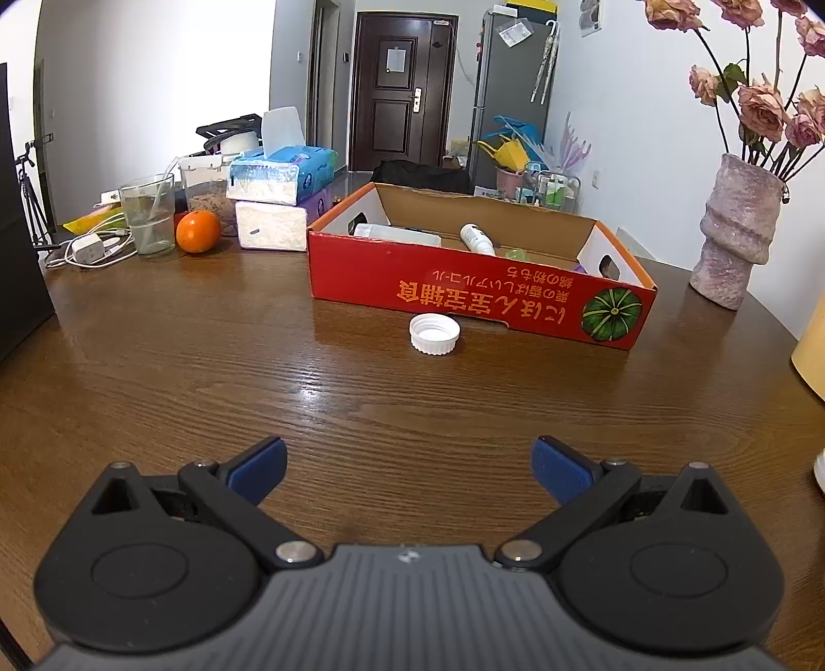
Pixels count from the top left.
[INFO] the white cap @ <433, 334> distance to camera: 0.317 meters
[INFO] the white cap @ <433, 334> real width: 0.041 meters
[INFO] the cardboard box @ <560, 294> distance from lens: 0.320 meters
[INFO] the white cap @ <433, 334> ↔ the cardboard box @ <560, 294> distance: 0.118 meters
